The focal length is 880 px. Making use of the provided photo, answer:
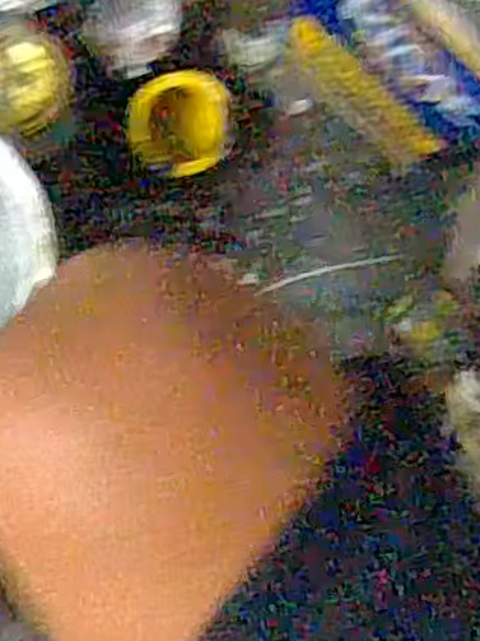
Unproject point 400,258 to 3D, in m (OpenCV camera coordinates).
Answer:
(0.127, -0.050, 0.724)

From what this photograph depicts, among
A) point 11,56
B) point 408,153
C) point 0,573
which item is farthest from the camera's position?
point 408,153

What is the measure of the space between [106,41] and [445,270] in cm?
32.2

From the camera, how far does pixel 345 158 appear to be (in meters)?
0.713

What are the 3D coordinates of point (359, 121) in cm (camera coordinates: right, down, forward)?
(9.3, -15.7, 71.4)

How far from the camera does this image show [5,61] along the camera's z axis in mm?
580

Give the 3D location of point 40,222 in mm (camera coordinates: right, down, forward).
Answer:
(-119, -58, 515)

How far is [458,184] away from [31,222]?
0.367m

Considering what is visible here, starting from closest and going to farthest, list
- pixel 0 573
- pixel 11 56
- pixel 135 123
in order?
pixel 0 573 → pixel 11 56 → pixel 135 123

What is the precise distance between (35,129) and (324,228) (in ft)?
0.800

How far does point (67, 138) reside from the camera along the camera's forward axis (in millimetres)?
614

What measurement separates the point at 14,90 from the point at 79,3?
0.246 feet

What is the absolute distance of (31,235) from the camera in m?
0.516

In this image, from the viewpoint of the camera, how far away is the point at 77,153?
0.622m

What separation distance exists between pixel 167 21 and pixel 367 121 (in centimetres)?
18.0

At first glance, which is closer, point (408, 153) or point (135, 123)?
point (135, 123)

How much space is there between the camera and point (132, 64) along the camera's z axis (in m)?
0.628

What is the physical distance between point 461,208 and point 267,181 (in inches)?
6.25

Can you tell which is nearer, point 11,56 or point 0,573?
point 0,573

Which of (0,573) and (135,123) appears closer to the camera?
(0,573)

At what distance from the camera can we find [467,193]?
728mm

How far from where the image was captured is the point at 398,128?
2.337ft

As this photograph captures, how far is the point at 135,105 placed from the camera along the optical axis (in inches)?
25.14
